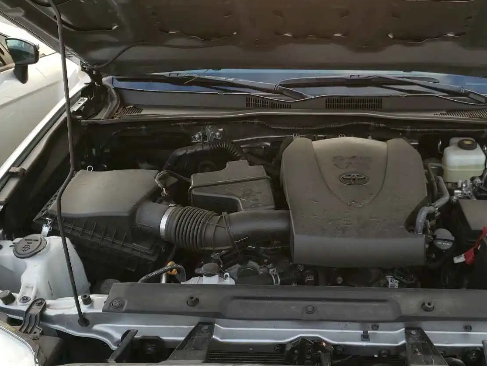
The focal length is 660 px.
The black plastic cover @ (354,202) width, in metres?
0.35
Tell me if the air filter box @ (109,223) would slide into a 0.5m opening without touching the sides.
Yep
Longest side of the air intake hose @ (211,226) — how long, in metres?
0.34
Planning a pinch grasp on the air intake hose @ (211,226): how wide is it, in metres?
0.08
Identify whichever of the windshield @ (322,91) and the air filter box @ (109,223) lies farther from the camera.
windshield
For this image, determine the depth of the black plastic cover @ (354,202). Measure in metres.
1.46
